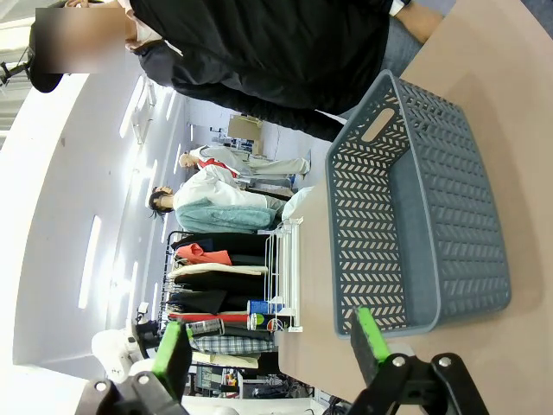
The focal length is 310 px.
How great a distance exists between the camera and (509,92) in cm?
31.5

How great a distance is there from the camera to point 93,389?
0.279 feet
